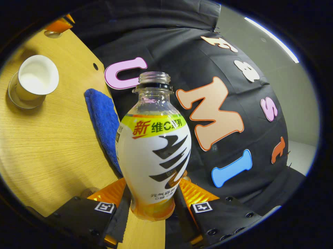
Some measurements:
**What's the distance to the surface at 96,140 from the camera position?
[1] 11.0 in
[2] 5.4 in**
[1]

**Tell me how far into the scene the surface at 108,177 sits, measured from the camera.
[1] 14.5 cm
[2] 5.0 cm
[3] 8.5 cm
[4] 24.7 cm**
[4]

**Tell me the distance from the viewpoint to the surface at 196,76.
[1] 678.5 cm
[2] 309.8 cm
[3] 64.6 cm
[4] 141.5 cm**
[3]

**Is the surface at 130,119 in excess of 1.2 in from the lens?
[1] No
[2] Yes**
[2]

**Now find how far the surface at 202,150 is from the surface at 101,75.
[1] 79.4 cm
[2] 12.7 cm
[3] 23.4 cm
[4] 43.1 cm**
[1]

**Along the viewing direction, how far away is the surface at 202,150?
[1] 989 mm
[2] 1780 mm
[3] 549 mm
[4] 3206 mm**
[3]

